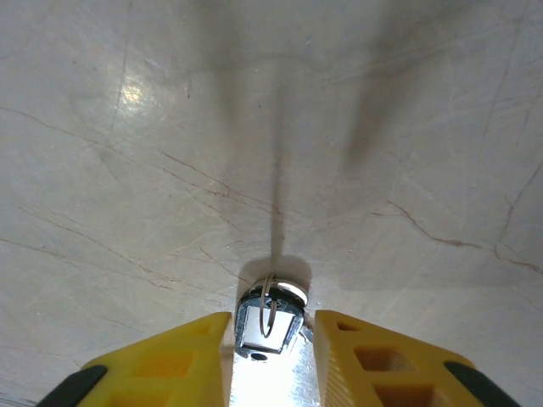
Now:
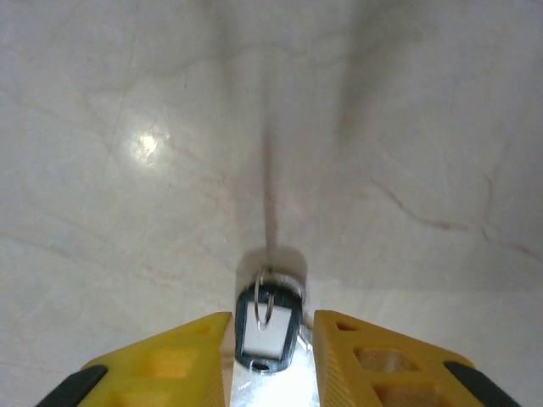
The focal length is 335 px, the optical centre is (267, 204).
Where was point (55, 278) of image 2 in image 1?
[49, 276]
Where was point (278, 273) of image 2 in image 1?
[282, 279]
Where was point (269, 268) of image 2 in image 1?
[272, 275]
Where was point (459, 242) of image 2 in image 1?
[469, 258]
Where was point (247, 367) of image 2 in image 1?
[246, 358]
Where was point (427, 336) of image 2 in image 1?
[424, 336]
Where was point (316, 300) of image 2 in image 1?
[318, 303]
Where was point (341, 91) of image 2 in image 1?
[365, 109]
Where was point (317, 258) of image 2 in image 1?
[323, 267]
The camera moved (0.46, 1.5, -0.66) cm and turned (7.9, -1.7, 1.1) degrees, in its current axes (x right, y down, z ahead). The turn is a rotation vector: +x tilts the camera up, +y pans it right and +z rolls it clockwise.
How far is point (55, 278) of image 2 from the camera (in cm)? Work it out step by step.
Match in image 1: (49, 276)
Lens distortion: small
Without the rotation = (49, 276) rotated by (-7.9, 1.7, -1.1) degrees = (56, 328)
Disparity in y = 328 − 278 = 50 px
Pixels from centre = 328 − 204 = 124 px
Depth = (focal length × move down − pixels from centre × move ahead) ÷ disparity = (335 × 1.5 − 124 × (-0.66)) ÷ 50 = (502.5 − (-81.84)) ÷ 50 = 584.34 ÷ 50 = 11.7 cm
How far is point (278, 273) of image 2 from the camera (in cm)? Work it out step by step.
Match in image 1: (282, 279)
Lens distortion: small
Without the rotation = (282, 279) rotated by (-7.9, 1.7, -1.1) degrees = (295, 329)
Disparity in y = 329 − 273 = 56 px
Pixels from centre = 329 − 204 = 125 px
Depth = (focal length × move down − pixels from centre × move ahead) ÷ disparity = (335 × 1.5 − 125 × (-0.66)) ÷ 56 = (502.5 − (-82.5)) ÷ 56 = 585 ÷ 56 = 10.4 cm
